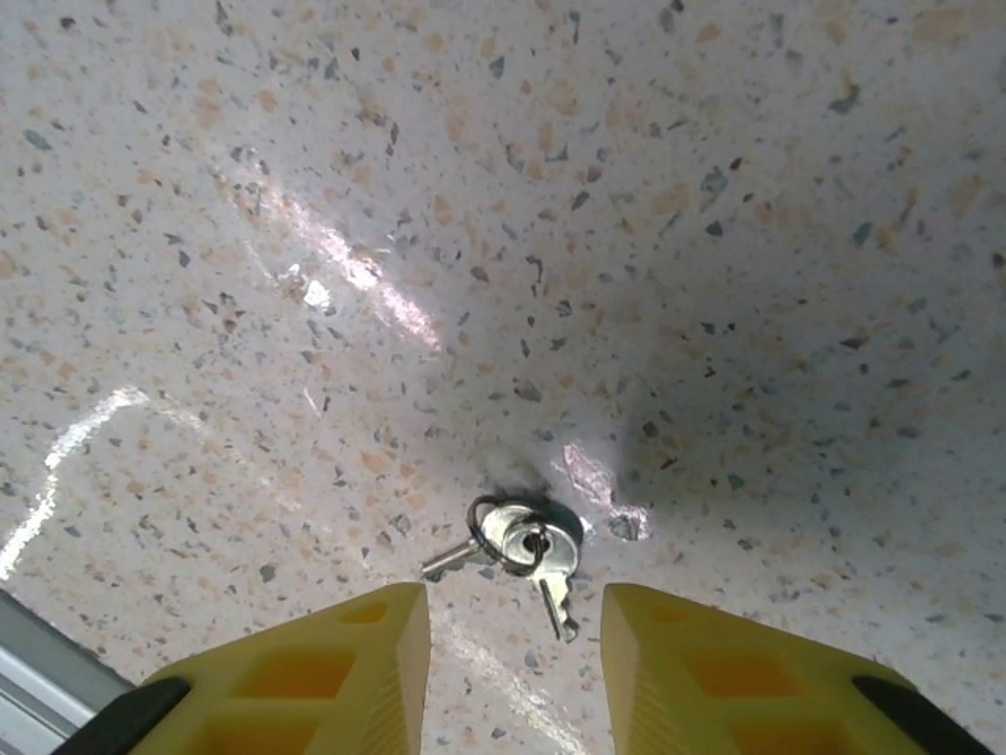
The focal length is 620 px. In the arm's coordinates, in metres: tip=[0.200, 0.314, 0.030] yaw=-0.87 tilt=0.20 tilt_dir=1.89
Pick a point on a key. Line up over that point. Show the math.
Key: pixel (554, 595)
Where the gripper would land: (532, 539)
Gap right in the image ~ 0.003 m
Gap up in the image ~ -0.013 m
Image right, in the arm's axes = (cos(yaw), sin(yaw)) = (cos(-0.87), sin(-0.87)) = (0.645, -0.764)
Image up, in the arm's axes = (-sin(yaw), cos(yaw)) = (0.764, 0.645)
Move = gap right * image right + gap up * image up = 0.003 * (0.645, -0.764) + (-0.013) * (0.764, 0.645) = (-0.008, -0.011) m
Target = tip + move = (0.200, 0.314) + (-0.008, -0.011) = (0.192, 0.303) m
Length of the move = sqrt((-0.008)**2 + (-0.011)**2) = 0.014 m
Lined up before moving (within 0.02 m)? 0.014 < 0.02, so yes
